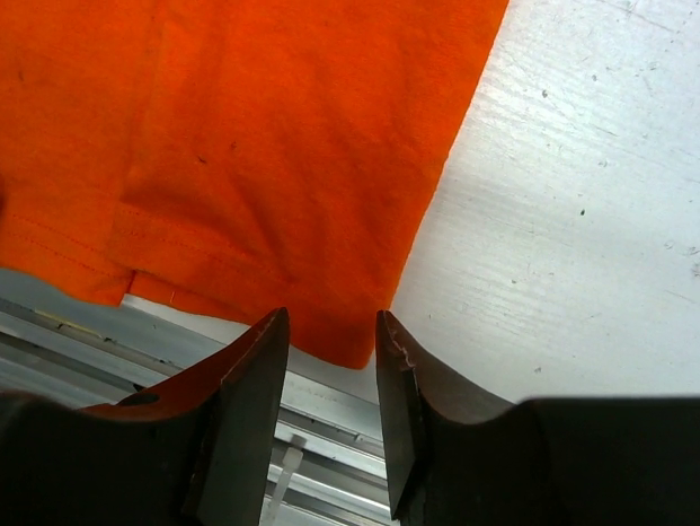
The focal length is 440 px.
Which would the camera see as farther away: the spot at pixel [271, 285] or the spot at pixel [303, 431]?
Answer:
The spot at pixel [303, 431].
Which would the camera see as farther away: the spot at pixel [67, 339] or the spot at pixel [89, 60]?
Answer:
The spot at pixel [67, 339].
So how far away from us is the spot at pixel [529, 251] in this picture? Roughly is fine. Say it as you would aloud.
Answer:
Six inches.
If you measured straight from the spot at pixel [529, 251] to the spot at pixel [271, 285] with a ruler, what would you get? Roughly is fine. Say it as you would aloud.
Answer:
Four inches.
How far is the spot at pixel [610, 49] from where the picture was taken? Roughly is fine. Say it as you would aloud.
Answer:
Six inches.
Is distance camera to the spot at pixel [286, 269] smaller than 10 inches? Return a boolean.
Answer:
True
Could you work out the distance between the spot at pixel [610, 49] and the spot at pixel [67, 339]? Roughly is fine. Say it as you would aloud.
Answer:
Ten inches.
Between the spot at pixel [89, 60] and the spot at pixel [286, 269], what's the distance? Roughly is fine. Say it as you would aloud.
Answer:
Four inches.
